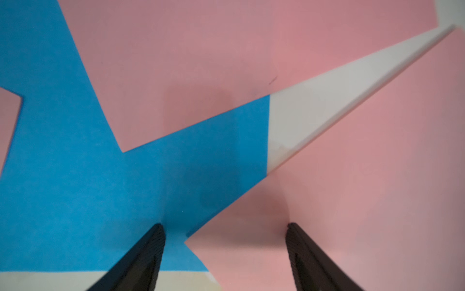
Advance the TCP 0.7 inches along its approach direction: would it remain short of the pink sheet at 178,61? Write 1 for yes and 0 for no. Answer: 1
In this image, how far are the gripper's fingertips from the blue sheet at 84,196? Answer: 3.4 inches
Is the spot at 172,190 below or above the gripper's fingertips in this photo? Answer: above
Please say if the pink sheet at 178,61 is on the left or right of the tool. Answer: left
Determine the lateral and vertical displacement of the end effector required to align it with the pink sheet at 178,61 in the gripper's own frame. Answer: left 1.1 inches and up 3.3 inches
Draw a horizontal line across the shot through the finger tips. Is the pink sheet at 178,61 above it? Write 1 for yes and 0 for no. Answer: 1
